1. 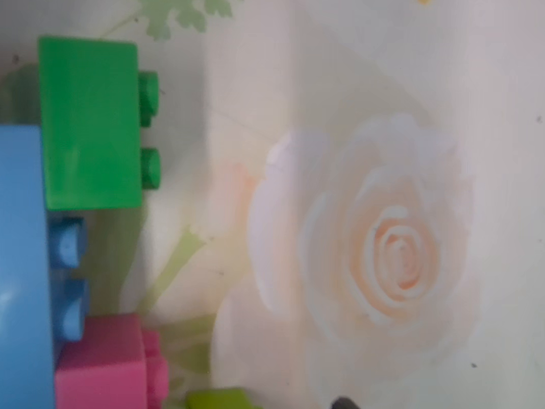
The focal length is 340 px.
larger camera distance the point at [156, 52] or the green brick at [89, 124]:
point at [156, 52]
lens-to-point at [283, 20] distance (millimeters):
122
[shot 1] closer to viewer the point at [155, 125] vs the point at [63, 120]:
point at [63, 120]
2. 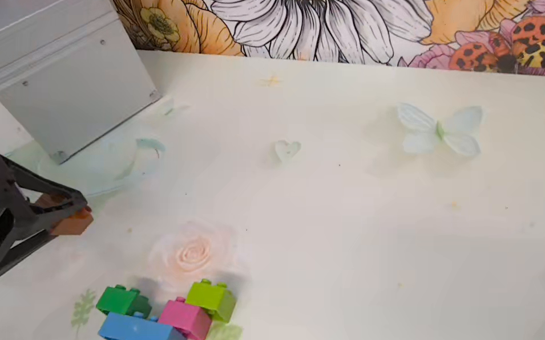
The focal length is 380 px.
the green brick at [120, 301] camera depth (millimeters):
364
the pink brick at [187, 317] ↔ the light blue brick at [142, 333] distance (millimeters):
37
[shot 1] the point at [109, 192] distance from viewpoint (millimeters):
69
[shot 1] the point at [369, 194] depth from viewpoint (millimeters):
141
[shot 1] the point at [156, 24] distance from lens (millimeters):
104
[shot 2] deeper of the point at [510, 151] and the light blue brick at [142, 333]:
point at [510, 151]
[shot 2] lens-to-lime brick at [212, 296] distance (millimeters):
344
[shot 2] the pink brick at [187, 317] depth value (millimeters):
337
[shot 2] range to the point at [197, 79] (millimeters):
604
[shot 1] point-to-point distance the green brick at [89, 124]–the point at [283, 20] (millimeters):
81
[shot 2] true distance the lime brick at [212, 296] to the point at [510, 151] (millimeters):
343
